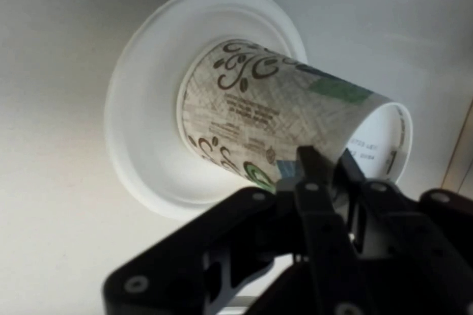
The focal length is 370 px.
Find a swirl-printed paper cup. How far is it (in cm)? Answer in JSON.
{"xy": [263, 105], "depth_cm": 17.8}
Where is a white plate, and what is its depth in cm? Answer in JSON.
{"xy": [177, 183], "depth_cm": 27.1}
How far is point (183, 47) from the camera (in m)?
0.234
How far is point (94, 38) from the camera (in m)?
0.223
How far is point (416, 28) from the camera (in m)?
0.306
